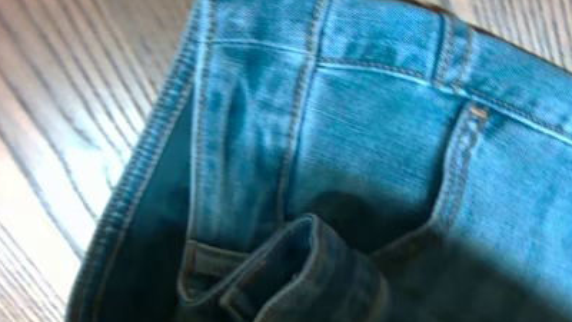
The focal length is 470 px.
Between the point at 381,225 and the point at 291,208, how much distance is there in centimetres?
3.9

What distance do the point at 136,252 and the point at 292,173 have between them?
7.5cm

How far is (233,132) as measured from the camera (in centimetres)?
18.6

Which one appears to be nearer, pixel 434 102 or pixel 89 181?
pixel 434 102

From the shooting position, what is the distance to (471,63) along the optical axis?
17.1 centimetres

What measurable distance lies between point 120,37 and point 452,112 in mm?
128

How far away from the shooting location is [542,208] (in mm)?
182

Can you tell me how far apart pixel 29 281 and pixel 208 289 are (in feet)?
0.295

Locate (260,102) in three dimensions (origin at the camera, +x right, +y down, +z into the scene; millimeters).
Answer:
(-9, -22, 183)

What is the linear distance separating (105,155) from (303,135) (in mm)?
83

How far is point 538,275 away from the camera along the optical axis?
190 mm

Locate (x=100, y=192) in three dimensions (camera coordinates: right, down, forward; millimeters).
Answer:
(-78, 14, 207)

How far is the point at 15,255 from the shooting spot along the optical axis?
221 millimetres

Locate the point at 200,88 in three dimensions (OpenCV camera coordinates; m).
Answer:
(-0.031, -0.027, 0.182)

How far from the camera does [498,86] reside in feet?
0.564

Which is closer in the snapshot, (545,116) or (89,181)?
(545,116)

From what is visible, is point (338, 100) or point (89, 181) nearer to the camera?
point (338, 100)

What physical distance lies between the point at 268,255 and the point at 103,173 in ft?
0.253

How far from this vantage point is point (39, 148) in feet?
0.664

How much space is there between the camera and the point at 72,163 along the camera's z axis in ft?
0.667

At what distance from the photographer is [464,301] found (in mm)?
196

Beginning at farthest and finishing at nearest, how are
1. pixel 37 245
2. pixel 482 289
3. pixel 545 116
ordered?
pixel 37 245, pixel 482 289, pixel 545 116

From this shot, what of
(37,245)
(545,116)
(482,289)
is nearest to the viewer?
(545,116)
